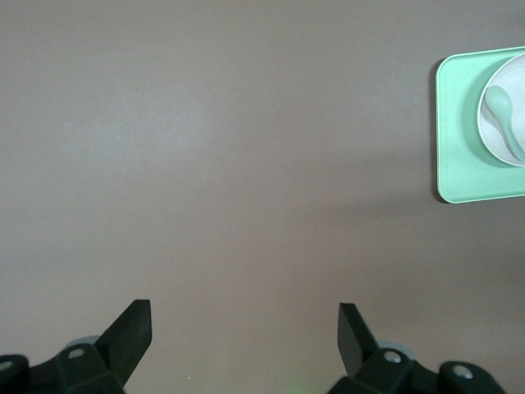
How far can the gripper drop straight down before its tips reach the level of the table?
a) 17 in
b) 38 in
a
